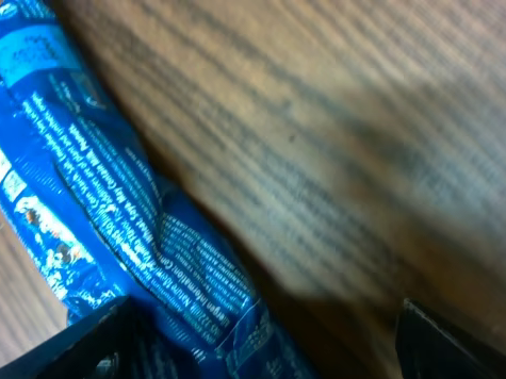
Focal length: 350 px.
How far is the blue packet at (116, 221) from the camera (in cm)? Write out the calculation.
Actual size ≈ 4.4 cm
Edge pixels: (44, 276), (169, 182)
Size in pixels = √((169 − 44)² + (276 − 182)²) = 156 px
Depth = focal length × actual size ÷ size in pixels = 350 × 4.4 ÷ 156 = 9.9 cm
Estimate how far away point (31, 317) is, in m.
0.136
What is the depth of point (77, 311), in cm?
9.5
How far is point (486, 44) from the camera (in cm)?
9.4
